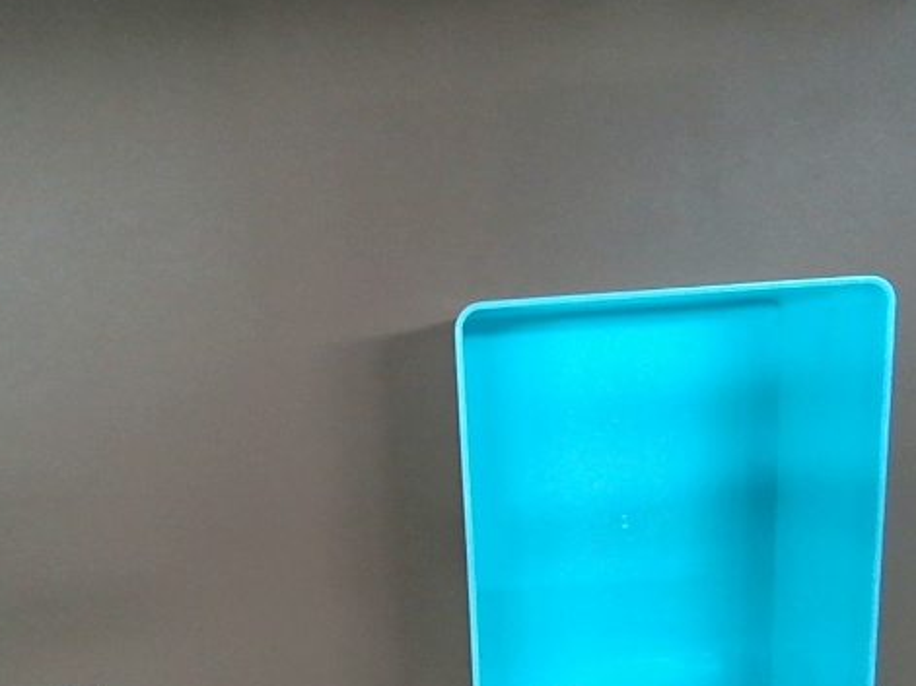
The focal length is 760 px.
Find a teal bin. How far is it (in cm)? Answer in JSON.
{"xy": [673, 449], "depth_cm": 52.2}
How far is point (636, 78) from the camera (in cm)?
48.3
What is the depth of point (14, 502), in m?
0.54
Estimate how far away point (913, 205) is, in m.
0.49
